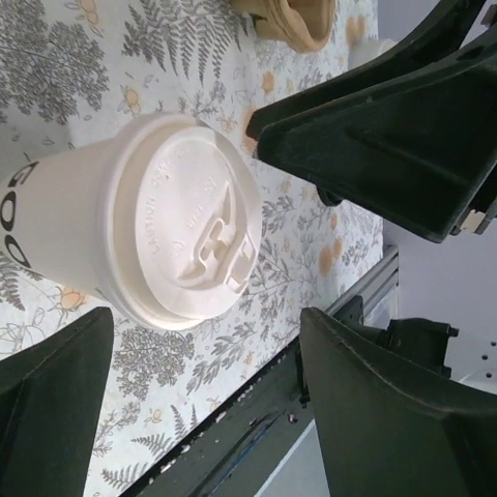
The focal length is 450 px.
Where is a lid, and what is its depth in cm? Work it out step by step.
Pixel: (198, 230)
Opposite edges: (197, 125), (197, 318)
Size in the image = 318 − 125 = 193 px
Actual size ≈ 7.7 cm
Distance = focal length × actual size / size in the image = 450 × 7.7 / 193 = 18.0 cm
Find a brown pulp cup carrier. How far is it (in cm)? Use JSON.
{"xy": [293, 21], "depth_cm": 35.5}
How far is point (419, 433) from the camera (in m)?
0.066
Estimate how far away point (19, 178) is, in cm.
21.6
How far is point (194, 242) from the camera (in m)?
0.180
